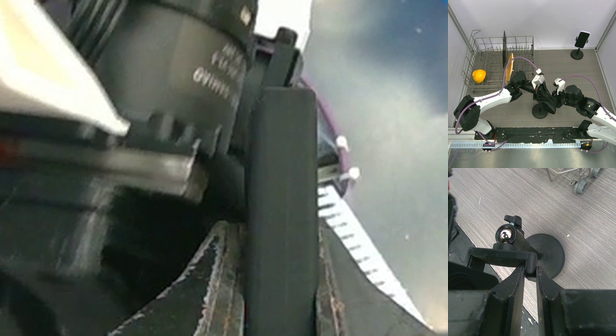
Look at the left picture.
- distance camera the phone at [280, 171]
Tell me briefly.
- 114 mm or so.
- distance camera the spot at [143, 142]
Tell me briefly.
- 127 mm or so.
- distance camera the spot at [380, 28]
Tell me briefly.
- 678 mm or so.
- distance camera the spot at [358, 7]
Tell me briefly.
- 696 mm or so.
